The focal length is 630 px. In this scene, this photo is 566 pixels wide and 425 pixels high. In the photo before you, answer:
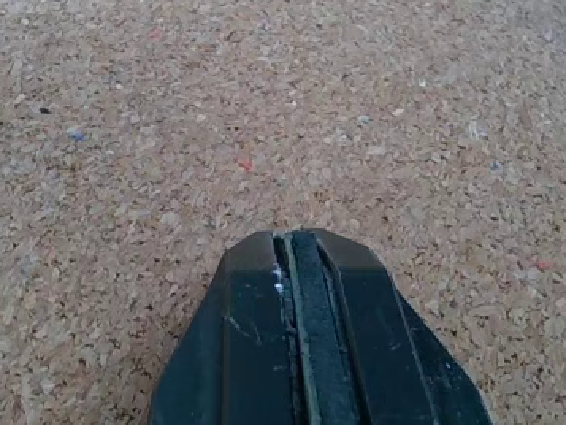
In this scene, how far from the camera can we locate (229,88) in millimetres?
133

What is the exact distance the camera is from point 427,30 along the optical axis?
0.509 ft

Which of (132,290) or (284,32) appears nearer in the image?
(132,290)

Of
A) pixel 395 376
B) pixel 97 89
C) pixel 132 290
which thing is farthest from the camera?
pixel 97 89

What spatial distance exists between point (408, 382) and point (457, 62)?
10.3 cm

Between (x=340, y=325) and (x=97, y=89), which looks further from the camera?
(x=97, y=89)

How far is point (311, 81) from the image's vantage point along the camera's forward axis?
0.138 meters

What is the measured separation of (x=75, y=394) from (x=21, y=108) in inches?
2.39

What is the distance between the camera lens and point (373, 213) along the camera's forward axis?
0.119 meters

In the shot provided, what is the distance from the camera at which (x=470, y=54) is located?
152 mm

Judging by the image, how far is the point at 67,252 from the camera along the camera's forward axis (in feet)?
0.339

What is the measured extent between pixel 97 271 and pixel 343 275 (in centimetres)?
4.5

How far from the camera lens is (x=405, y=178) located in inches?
4.92

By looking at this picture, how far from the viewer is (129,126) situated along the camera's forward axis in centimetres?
12.2

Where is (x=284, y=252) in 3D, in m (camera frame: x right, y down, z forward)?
(0.000, 0.006, 0.087)

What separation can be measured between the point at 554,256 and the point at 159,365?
0.074 metres

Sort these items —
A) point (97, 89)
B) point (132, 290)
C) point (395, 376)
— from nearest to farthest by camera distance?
point (395, 376), point (132, 290), point (97, 89)

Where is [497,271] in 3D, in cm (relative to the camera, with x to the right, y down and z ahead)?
(3.8, 1.1, 11.5)

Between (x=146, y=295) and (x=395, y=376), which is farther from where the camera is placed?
(x=146, y=295)

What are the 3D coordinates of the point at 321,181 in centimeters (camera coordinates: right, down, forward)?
(0.7, -0.6, 12.1)

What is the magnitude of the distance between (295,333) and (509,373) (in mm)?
49

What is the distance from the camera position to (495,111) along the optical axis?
0.141 meters

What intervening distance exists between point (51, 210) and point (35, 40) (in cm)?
4.7
